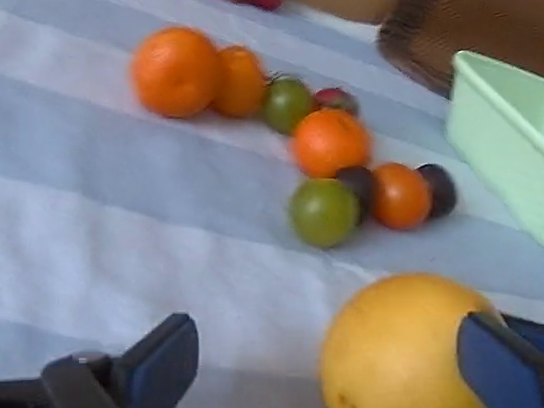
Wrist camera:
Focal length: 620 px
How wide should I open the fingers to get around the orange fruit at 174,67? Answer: 42 millimeters
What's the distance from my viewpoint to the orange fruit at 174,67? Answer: 258 millimeters
